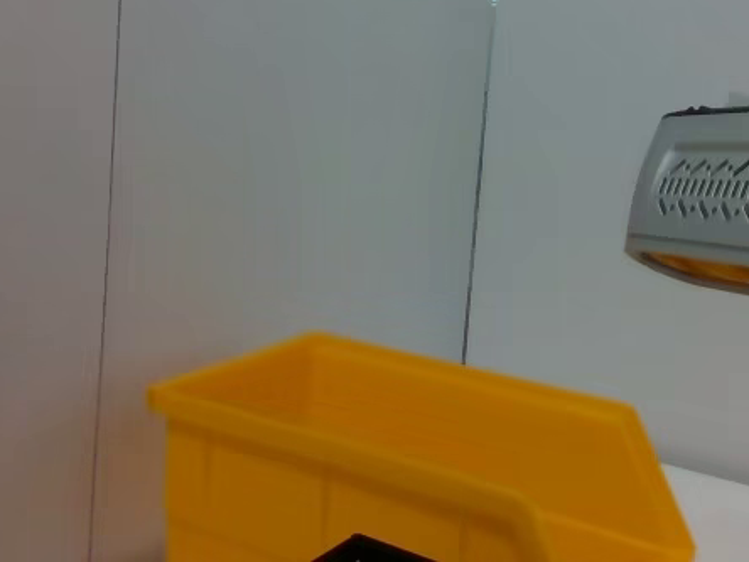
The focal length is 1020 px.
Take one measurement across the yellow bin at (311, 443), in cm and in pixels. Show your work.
Actual span ≈ 22.2 cm
Edges: (167, 448), (652, 448)
Span in the image = 652 - 167 = 485 px
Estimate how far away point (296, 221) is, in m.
0.632
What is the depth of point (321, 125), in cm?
64.3
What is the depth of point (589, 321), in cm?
78.8
